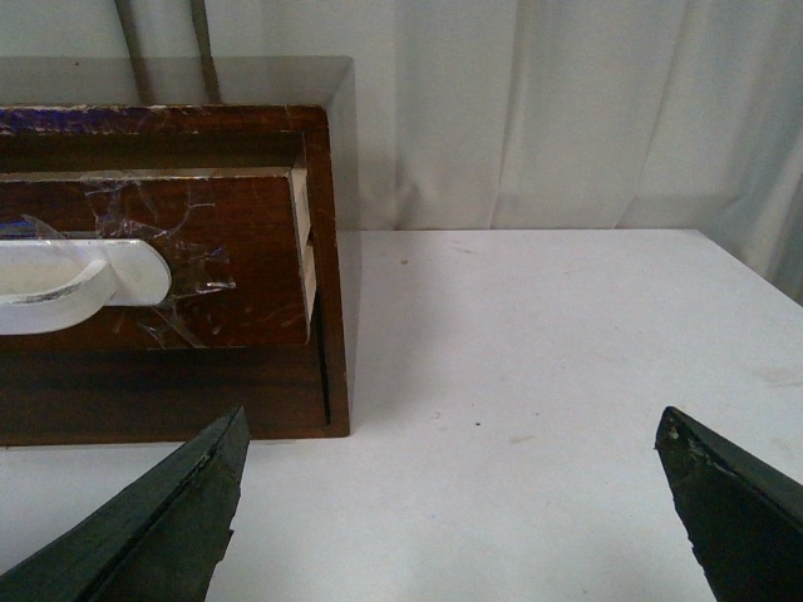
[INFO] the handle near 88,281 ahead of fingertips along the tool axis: 0.088 meters
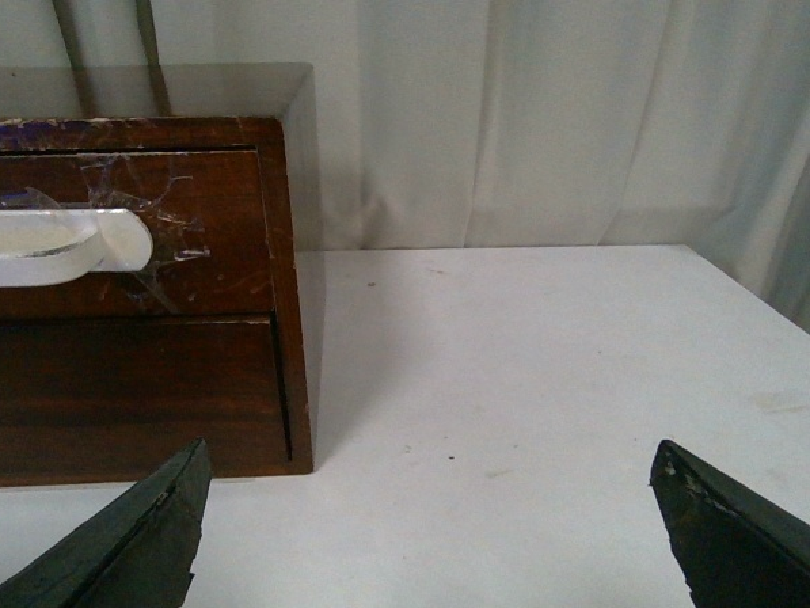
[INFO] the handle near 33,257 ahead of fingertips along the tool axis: 0.125 meters
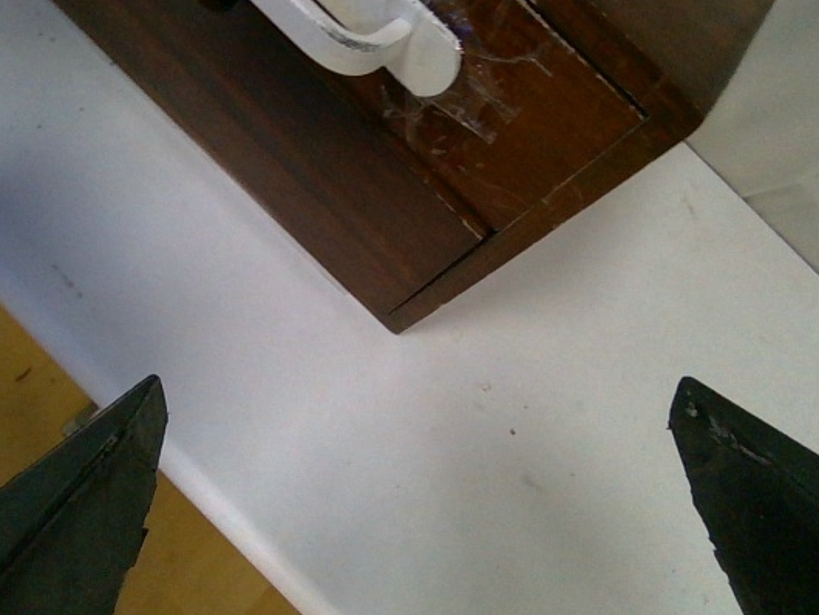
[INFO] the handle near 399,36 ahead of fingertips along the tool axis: 0.140 meters
